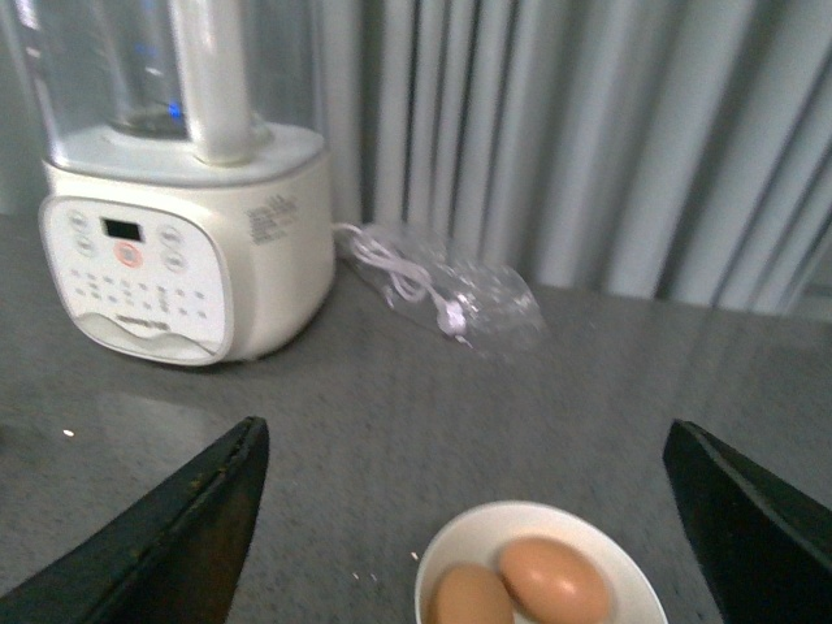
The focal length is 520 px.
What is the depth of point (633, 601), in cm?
25.7
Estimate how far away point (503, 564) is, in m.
0.27
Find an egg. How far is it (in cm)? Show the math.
Location: (553, 581)
Edges: (503, 580), (603, 580)
Size in pixels = 603 - 503 = 100 px
Real size: about 5.1 cm
Depth = focal length * real size / size in pixels = 520 * 5.1 / 100 = 26.5 cm
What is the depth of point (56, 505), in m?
0.32
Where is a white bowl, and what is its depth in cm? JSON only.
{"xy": [475, 538], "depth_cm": 28.1}
